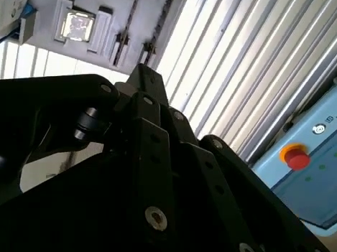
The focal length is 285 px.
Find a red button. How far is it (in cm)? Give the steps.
Position in the image: (297, 156)
Endpoints: (289, 144), (299, 169)
Apparent size = sqrt((299 - 289)**2 + (169 - 144)**2) = 27 px
True size ~ 3.5 cm
Depth = focal length * true size / apparent size = 285 * 3.5 / 27 = 36.9 cm
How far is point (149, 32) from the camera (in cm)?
34.8
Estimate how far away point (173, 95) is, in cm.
40.2
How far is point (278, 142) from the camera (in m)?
0.396
